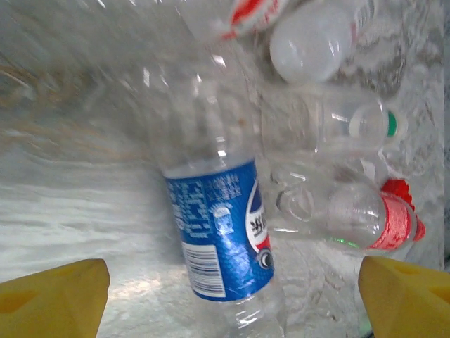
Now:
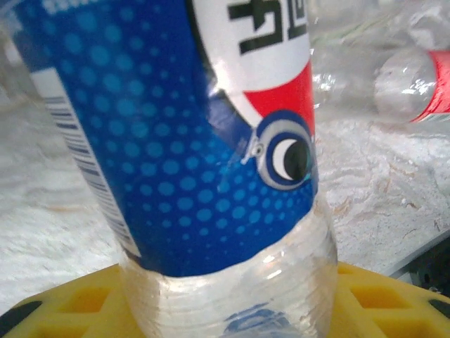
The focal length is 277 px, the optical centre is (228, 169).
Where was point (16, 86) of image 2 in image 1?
out of view
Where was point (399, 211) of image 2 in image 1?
[322, 323]
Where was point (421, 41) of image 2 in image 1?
[368, 170]
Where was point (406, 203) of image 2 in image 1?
[329, 316]
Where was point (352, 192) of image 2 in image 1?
[290, 302]
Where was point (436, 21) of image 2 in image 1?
[378, 158]
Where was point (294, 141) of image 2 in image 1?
moved
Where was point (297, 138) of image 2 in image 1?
moved
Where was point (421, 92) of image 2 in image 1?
[373, 232]
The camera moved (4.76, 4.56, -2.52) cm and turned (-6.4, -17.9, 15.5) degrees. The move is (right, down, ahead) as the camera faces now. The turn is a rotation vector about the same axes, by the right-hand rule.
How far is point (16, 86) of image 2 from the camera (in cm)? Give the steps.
In image 1: out of view, so can't triangulate
Estimated depth ≈ 18.7 cm
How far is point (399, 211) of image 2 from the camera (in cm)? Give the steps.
In image 1: (322, 323)
Lens distortion: small
With the camera's turn undone = (322, 323) rotated by (6.4, 17.9, -15.5) degrees = (467, 264)
Disparity in x = 467 − 399 = 68 px
Pixels from centre = 467 − 228 = 239 px
Depth = (focal length × move right − pixels from centre × move ahead) / disparity = (277 × 4.76 − 239 × (-2.52)) / 68 = (1318.52 − (-602.28)) / 68 = 1920.8 / 68 = 28.2 cm
